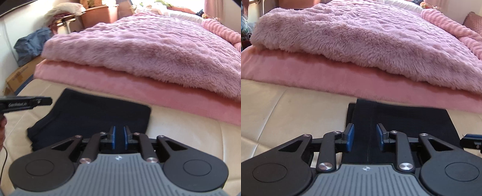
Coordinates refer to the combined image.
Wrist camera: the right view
- Does the fluffy pink blanket at column 365, row 35 lie beyond 24 cm of the camera?
A. Yes
B. No
- A
- Report the depth value at pixel column 370, row 140.
A. 39 cm
B. 20 cm
- B
- the camera and pixel column 432, row 57 less than 70 cm apart?
A. Yes
B. No
- A
- From the camera's point of view, is pixel column 338, row 36 more than 20 cm away?
A. Yes
B. No
- A
- From the camera's point of view, how much farther is pixel column 444, row 56 than pixel column 253, row 141?
A. 23 cm
B. 16 cm
C. 11 cm
- B
- What is the depth value of pixel column 273, row 121?
A. 43 cm
B. 13 cm
C. 79 cm
D. 24 cm
- D
- Estimate the camera's range to pixel column 377, row 29.
A. 37 cm
B. 52 cm
- A
